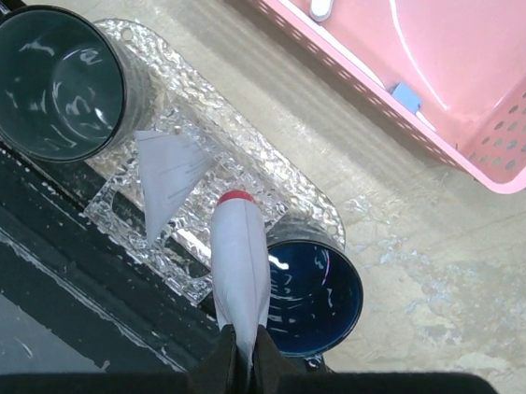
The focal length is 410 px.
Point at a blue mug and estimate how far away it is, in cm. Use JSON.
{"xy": [315, 277], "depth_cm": 35.3}
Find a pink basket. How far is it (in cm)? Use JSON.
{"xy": [485, 56], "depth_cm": 31.6}
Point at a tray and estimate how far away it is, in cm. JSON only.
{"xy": [193, 98], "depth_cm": 32.7}
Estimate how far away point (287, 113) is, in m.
0.330
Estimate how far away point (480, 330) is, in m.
0.380
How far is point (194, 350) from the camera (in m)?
0.384
